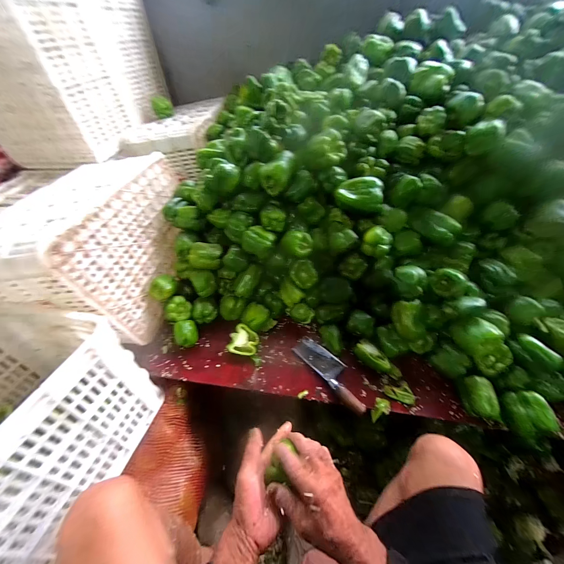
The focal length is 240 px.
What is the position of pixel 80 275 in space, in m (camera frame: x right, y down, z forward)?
(-0.397, -0.013, 0.471)

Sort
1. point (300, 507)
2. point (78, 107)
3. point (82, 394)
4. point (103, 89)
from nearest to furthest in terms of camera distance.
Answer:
point (300, 507) → point (82, 394) → point (78, 107) → point (103, 89)

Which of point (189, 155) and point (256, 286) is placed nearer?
point (256, 286)

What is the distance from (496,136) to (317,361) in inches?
27.64

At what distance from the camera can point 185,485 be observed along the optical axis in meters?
0.535

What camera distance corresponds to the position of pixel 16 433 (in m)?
0.314

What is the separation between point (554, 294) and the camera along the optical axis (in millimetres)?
590

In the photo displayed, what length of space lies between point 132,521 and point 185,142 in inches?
37.32

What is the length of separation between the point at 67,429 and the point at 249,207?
579mm

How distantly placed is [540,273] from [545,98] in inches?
16.91

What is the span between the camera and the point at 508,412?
513 mm

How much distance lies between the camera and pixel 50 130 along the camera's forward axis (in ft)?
2.568

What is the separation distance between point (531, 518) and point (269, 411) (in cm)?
63.4

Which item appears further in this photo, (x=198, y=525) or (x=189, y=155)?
(x=189, y=155)

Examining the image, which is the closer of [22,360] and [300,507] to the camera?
[300,507]

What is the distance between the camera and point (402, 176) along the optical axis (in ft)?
2.054

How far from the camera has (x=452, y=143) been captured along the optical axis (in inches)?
24.10

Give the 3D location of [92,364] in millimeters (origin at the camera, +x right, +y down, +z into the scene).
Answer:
(-325, 142, 411)

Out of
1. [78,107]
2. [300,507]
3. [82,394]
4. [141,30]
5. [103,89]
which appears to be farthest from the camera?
[141,30]

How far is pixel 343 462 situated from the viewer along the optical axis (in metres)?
0.688

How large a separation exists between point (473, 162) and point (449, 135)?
0.332ft

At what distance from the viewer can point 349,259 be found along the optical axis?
0.621 metres

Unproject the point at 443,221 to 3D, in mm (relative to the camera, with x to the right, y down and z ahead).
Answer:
(401, -152, 594)
